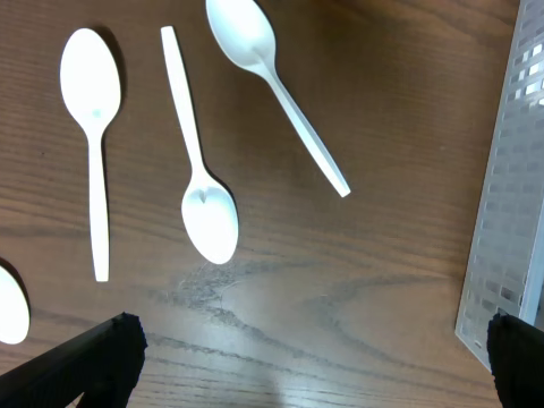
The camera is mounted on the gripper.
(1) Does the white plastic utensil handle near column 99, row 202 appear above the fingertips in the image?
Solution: yes
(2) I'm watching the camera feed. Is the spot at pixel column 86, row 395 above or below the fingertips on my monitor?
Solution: below
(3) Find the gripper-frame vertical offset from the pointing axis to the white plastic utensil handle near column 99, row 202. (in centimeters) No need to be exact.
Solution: 4 down
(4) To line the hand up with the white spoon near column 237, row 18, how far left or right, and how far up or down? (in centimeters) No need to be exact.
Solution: 5 left, 8 up
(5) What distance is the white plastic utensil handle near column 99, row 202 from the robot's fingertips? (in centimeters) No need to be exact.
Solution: 22
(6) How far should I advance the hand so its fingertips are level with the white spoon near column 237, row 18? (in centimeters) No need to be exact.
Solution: 21
